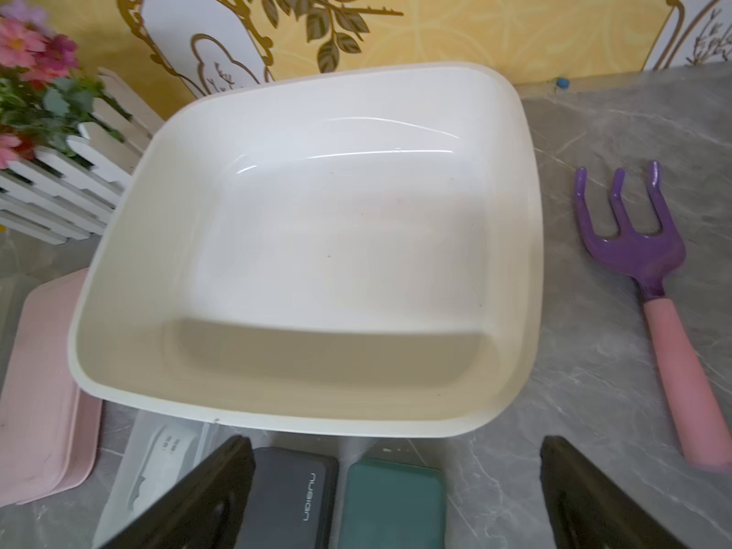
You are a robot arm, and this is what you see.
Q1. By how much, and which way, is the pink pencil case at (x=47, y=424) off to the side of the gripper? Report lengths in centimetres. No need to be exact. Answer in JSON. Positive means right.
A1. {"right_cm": -31}

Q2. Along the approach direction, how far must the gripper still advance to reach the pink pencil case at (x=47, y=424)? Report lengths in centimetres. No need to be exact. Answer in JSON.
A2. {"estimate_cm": 13}

